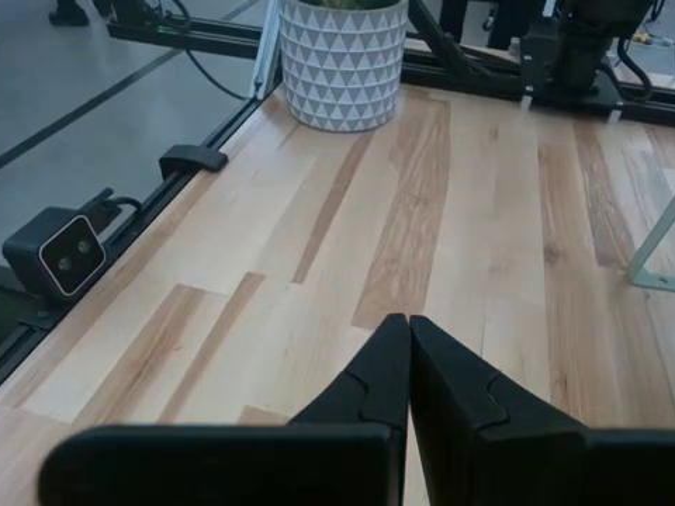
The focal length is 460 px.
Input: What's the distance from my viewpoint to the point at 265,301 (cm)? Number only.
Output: 32.5
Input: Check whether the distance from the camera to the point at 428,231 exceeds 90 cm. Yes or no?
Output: no
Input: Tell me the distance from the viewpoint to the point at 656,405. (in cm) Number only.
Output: 26.9
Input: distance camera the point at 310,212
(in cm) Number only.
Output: 39.7
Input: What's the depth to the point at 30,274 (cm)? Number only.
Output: 29.6
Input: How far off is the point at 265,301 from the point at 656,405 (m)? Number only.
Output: 0.261
